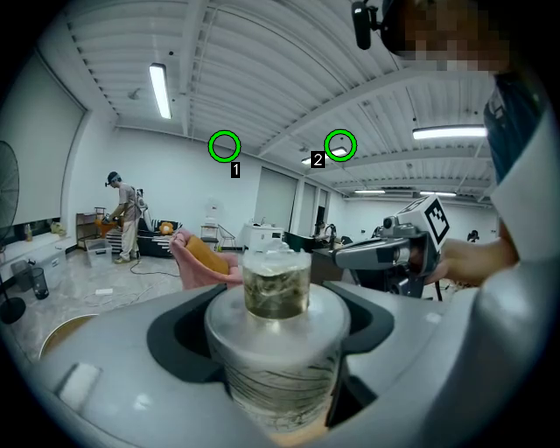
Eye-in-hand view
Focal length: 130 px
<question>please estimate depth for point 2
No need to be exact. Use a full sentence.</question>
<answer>In camera coordinates, point 2 has a depth of 262 centimetres.</answer>
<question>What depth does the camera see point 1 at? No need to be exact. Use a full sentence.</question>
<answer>Looking through the camera, point 1 is about 296 centimetres away.</answer>
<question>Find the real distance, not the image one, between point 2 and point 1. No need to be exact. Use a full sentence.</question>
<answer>Measured in 3D, the distance from point 2 to point 1 is 284 centimetres.</answer>
